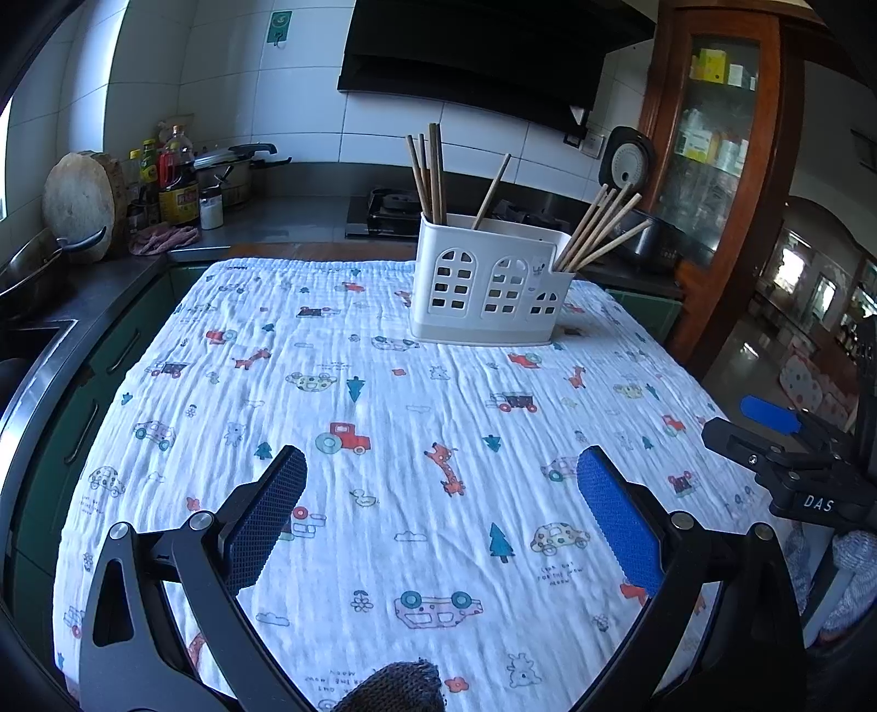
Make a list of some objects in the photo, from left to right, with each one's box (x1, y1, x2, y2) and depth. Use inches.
white seasoning jar: [199, 185, 224, 230]; 25.0 in
gas stove: [345, 188, 420, 243]; 33.7 in
wooden chopstick: [582, 183, 632, 257]; 14.0 in

